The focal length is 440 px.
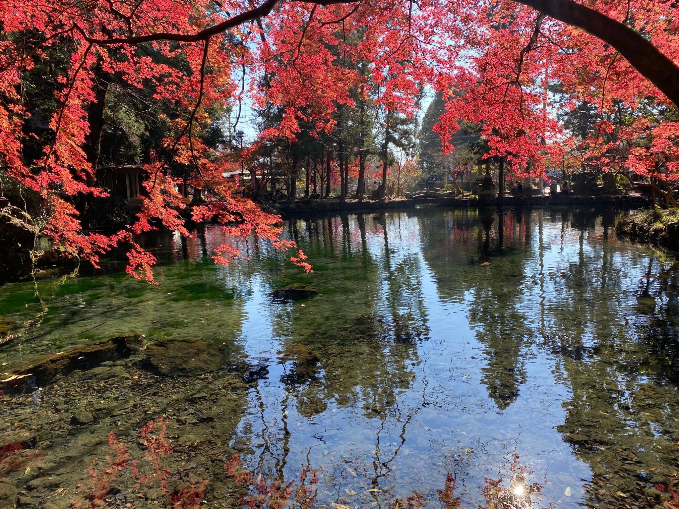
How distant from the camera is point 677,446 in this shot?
322 cm

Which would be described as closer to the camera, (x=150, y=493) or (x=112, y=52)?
(x=150, y=493)

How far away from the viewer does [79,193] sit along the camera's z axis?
11.6 m

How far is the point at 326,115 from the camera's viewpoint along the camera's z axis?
305 inches

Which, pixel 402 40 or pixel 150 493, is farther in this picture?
pixel 402 40

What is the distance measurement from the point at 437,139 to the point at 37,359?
43.3 metres

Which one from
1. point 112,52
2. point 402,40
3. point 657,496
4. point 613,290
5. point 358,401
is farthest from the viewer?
point 112,52

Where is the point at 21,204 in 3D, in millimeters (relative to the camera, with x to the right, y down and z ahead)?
(-6641, -1043, 9203)

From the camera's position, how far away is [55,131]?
5.81 m

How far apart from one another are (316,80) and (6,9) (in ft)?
13.4

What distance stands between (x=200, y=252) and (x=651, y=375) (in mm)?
12792

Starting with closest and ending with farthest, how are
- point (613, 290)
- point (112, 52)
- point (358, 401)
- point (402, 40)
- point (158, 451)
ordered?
point (158, 451) < point (358, 401) < point (402, 40) < point (613, 290) < point (112, 52)

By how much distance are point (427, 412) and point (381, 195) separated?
2996cm

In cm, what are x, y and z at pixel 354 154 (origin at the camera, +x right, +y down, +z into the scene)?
(111, -723, 3173)

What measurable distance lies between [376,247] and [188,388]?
33.8 feet

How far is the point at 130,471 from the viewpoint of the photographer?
3.25 metres

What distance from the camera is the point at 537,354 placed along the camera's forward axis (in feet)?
16.7

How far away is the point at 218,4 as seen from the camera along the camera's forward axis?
5645 mm

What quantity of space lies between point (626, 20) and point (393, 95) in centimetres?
318

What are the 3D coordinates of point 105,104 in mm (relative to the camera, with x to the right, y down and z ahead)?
(-5992, -3830, 11266)

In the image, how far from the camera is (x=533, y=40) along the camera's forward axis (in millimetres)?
5168

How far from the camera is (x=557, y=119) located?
28.7 m

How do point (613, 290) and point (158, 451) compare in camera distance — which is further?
point (613, 290)
